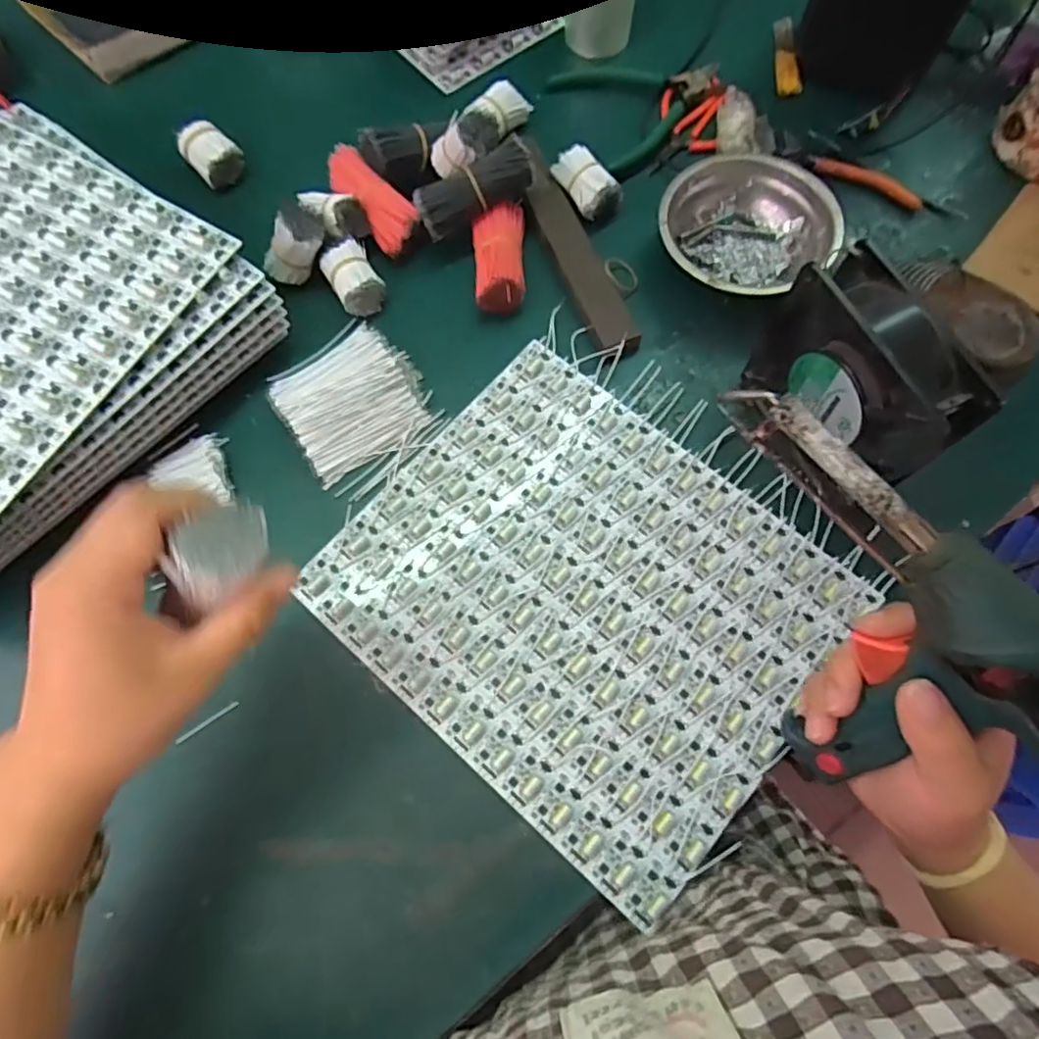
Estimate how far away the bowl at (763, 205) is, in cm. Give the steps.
Opposite edges: (657, 225), (845, 225)
Actual size parallel to the image plane: about 14.2 cm
Size in pixels = 845 - 657 = 188 px
Focal length: about 620 px
Distance from the camera = focal length * actual size / size in pixels = 620 * 14.2 / 188 = 46.8 cm
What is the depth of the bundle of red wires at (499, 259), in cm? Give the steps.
Opposite edges: (499, 205), (500, 316)
Actual size parallel to the image plane: about 8.2 cm
Size in pixels = sqrt((500 - 499)^2 + (316 - 205)^2) = 111 px
Distance from the camera = focal length * actual size / size in pixels = 620 * 8.2 / 111 = 45.8 cm
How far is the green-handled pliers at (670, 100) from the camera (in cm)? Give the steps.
Opposite edges: (545, 89), (721, 89)
Actual size parallel to the image plane: about 15.0 cm
Size in pixels = 721 - 545 = 176 px
Distance from the camera = focal length * actual size / size in pixels = 620 * 15.0 / 176 = 52.8 cm
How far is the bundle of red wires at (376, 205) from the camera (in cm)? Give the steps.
Opposite edges: (328, 157), (410, 238)
Actual size parallel to the image plane: about 8.8 cm
Size in pixels = sqrt((410 - 328)^2 + (238 - 157)^2) = 115 px
Distance from the camera = focal length * actual size / size in pixels = 620 * 8.8 / 115 = 47.4 cm
